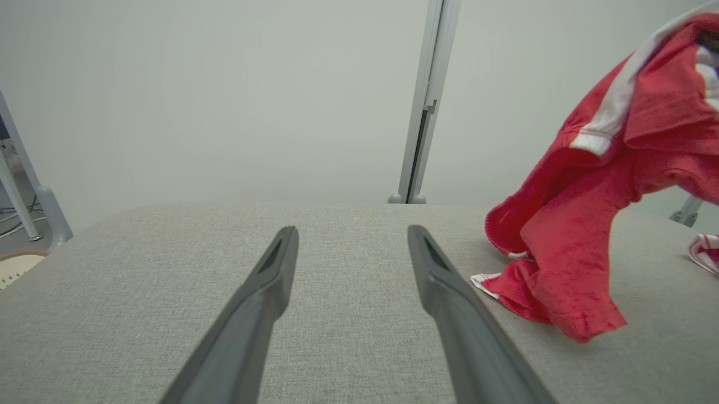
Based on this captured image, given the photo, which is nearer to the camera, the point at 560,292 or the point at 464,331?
the point at 464,331

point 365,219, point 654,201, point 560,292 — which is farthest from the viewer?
point 654,201

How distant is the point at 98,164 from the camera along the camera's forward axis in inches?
26.33

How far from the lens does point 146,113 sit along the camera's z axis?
0.626m

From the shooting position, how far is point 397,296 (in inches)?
10.23

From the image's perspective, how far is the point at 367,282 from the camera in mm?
274

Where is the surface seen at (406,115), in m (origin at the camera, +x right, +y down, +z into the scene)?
(0.119, -0.251, 0.691)

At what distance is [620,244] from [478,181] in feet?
1.402

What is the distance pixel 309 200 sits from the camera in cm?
77.9

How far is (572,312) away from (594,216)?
0.249 feet

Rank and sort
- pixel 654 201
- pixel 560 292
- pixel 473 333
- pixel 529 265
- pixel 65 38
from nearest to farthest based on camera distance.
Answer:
pixel 473 333
pixel 560 292
pixel 529 265
pixel 65 38
pixel 654 201

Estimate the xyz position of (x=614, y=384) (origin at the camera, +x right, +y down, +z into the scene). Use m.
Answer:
(0.197, 0.130, 0.201)

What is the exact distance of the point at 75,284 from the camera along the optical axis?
25.7 centimetres

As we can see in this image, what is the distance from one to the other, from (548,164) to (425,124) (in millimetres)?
525

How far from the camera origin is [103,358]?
0.193m

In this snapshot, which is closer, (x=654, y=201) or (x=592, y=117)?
(x=592, y=117)

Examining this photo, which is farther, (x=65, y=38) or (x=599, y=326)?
(x=65, y=38)

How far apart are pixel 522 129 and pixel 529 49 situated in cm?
19.1

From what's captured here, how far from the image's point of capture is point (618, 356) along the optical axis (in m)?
0.220

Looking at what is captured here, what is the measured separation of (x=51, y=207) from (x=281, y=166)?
629 millimetres

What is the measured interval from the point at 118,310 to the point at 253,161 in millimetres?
530

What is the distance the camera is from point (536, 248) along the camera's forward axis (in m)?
0.236

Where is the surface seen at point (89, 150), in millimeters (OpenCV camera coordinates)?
(-661, -161, 649)
